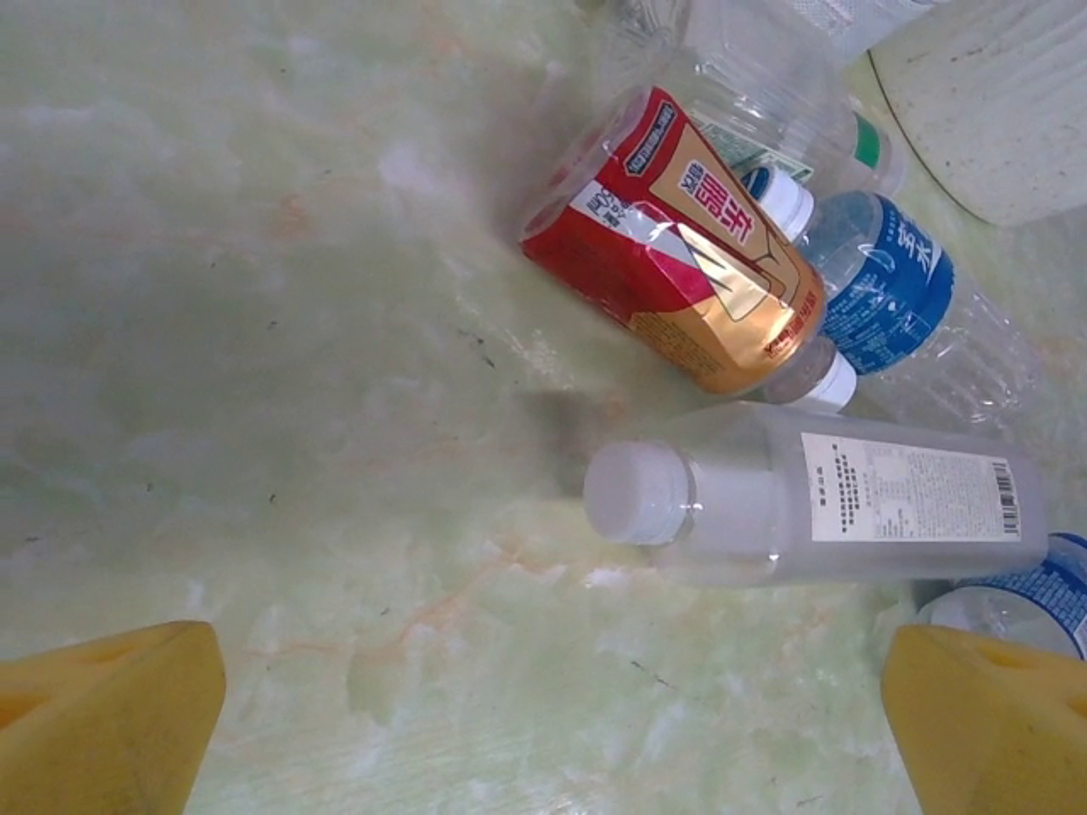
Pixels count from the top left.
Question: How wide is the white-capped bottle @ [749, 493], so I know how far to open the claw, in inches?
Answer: About 2.1 inches

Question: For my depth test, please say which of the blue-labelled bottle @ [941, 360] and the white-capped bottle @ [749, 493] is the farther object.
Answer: The blue-labelled bottle

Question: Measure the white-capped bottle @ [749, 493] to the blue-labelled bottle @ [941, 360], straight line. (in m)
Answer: About 0.136 metres

